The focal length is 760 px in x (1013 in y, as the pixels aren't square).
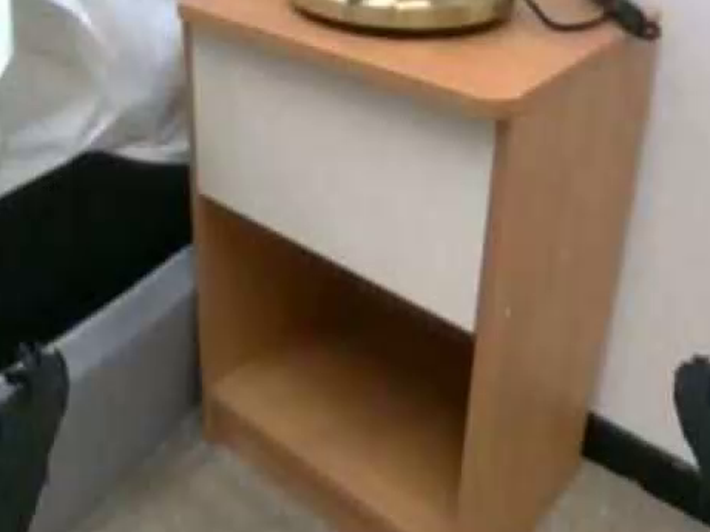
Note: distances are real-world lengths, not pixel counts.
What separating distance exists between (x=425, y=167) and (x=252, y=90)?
21.0cm

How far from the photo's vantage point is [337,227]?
29.36 inches

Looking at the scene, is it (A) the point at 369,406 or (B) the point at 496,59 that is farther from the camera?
(A) the point at 369,406

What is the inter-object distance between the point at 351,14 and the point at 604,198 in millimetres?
313

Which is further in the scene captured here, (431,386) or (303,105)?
(431,386)

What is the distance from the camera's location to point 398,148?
0.674 meters

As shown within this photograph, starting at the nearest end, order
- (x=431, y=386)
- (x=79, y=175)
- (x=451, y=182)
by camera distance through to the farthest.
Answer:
(x=451, y=182)
(x=79, y=175)
(x=431, y=386)

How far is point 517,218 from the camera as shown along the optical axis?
0.667 metres

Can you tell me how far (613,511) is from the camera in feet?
3.085

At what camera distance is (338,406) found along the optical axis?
3.146 feet

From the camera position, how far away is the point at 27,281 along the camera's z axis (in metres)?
0.766

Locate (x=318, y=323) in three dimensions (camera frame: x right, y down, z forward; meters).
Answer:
(-0.053, 0.064, 1.095)

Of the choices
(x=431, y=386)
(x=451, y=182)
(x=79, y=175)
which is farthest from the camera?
(x=431, y=386)

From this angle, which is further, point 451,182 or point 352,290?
point 352,290

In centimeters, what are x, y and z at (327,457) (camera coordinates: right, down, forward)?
(-3.2, 17.3, 89.1)

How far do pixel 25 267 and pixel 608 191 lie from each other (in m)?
0.616

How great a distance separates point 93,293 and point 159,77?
20.1 cm

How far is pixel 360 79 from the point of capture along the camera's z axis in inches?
26.99

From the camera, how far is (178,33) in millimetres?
889

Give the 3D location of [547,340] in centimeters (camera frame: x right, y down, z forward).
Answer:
(20.1, 6.0, 79.7)

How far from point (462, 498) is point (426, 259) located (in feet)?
0.621

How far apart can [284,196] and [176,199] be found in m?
0.202

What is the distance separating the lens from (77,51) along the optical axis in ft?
2.239
